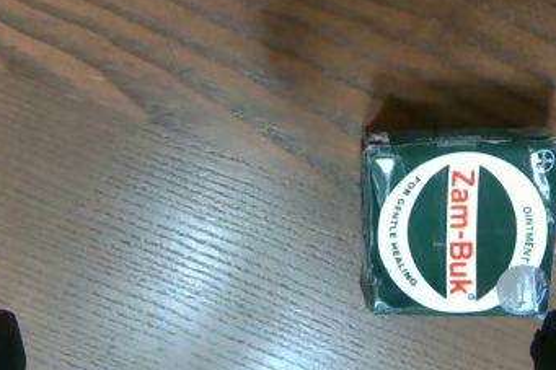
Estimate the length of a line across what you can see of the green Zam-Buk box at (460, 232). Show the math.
Real size ≈ 6.1 cm
Edges: (459, 314), (462, 133)
Size in the image = √((462 - 459)² + (314 - 133)²) = 181 px
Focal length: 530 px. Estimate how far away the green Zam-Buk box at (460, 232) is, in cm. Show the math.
Depth = focal length · real size / size in the image = 530 · 6.1 / 181 = 17.9 cm
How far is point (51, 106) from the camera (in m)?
0.209
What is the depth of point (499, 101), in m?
0.191
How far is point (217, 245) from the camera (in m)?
0.213
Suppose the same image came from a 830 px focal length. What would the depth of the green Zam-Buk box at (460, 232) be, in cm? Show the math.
Depth = focal length · real size / size in the image = 830 · 6.1 / 181 = 28.0 cm
